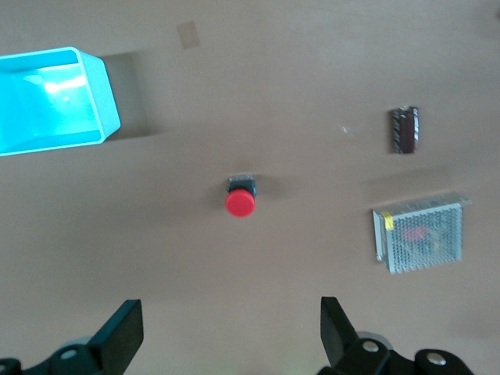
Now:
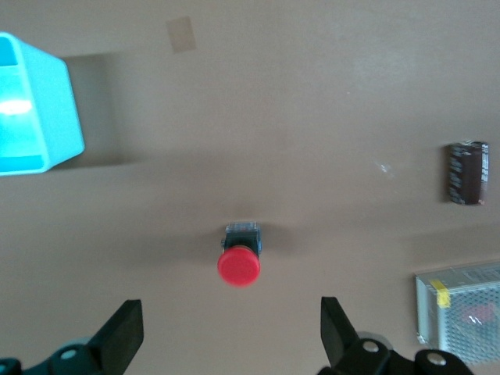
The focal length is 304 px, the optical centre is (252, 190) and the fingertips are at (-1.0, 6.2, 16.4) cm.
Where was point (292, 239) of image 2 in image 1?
[279, 186]
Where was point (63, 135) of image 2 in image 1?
[109, 115]
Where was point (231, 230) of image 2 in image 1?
[233, 180]
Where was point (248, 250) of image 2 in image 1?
[246, 192]
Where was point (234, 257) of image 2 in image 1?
[236, 196]
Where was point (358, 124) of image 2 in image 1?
[324, 97]
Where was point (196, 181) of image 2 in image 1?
[205, 145]
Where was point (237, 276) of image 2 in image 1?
[238, 210]
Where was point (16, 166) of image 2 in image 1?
[80, 140]
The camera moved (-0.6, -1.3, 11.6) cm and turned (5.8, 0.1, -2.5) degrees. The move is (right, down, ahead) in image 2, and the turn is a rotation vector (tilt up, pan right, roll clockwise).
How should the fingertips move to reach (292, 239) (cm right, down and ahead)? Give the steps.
In image 1: (279, 186)
Lens distortion: small
With the camera's turn undone = (279, 186) rotated by (-5.8, -0.1, 2.5) degrees = (278, 218)
Shift in y = 218 - 239 = -21 px
Pixels from centre = 218 - 190 = 28 px
Depth = (focal length · move down - pixels from centre · move ahead) / shift = (304 · (-1.3) - 28 · 11.6) / (-21) = (-395.2 - 324.8) / (-21) = -720 / (-21) = 34.3 cm
Right of the camera = (x - centre x) · depth / focal length = (292 - 252) · 34.3 / 304 = 4.5 cm
Down from the camera = (y - centre y) · depth / focal length = (239 - 190) · 34.3 / 304 = 5.5 cm
From the fingertips = (right, down, depth) - fingertips = (4.5, 5.5, 34.3) - (-1.0, 6.2, 16.4) = (5.5, -0.7, 17.9) cm
Between the fingers? no
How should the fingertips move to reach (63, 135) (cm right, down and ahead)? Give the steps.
In image 1: (109, 115)
Lens distortion: small
With the camera's turn undone = (109, 115) rotated by (-5.8, -0.1, 2.5) degrees = (114, 141)
Shift in x = 114 - 63 = 51 px
Pixels from centre = 114 - 252 = -138 px
Depth = (focal length · move right - pixels from centre · move ahead) / shift = (304 · (-0.6) - (-138) · 11.6) / 51 = (-182.4 - (-1600.8)) / 51 = 1418.4 / 51 = 27.8 cm
Right of the camera ≈ -17.5 cm
Down from the camera ≈ -5.1 cm
From the fingertips = (right, down, depth) - fingertips = (-17.5, -5.1, 27.8) - (-1.0, 6.2, 16.4) = (-16.5, -11.3, 11.4) cm
Between the fingers? no
